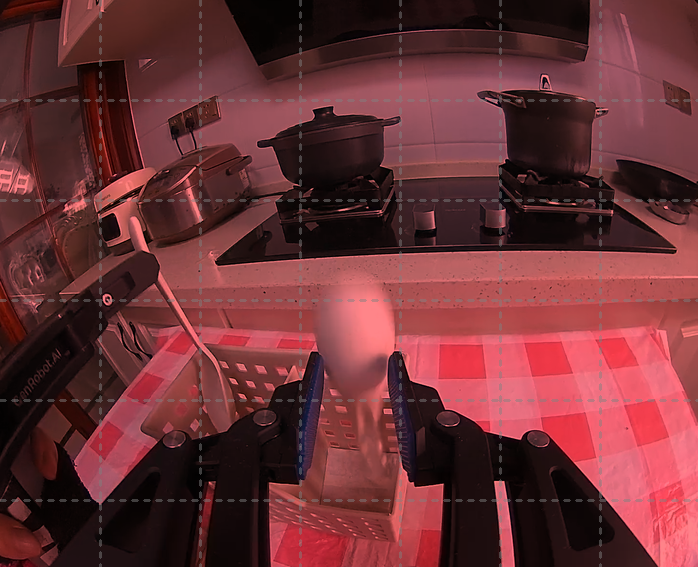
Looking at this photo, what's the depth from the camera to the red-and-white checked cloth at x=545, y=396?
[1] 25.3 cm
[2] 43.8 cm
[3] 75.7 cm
1
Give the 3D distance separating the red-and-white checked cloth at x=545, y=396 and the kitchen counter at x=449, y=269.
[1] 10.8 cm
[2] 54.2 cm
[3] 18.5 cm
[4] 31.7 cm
3
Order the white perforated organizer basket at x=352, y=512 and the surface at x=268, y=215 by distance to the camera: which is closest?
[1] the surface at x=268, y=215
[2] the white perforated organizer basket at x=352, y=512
2
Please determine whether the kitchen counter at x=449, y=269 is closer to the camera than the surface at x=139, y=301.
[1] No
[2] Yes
2
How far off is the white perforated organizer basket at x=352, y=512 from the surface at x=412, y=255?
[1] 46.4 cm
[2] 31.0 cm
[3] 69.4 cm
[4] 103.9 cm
2
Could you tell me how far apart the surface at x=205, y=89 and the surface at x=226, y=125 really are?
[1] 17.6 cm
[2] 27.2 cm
1
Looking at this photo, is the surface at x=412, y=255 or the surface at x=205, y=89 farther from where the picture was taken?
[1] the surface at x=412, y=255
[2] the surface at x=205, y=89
2
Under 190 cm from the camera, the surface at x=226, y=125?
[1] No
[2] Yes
2
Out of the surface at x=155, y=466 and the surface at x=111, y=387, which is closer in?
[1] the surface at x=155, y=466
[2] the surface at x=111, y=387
1
